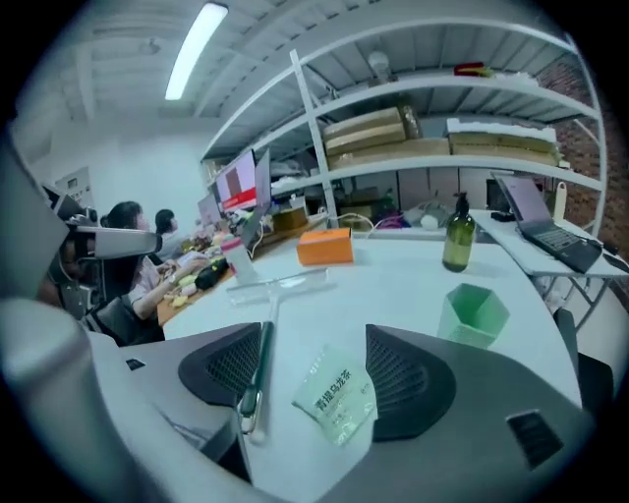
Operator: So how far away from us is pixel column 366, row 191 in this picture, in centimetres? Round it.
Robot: 112 cm.
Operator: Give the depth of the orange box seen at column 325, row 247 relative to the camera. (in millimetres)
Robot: 414 mm.
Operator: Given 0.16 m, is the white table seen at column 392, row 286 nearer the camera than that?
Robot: No.
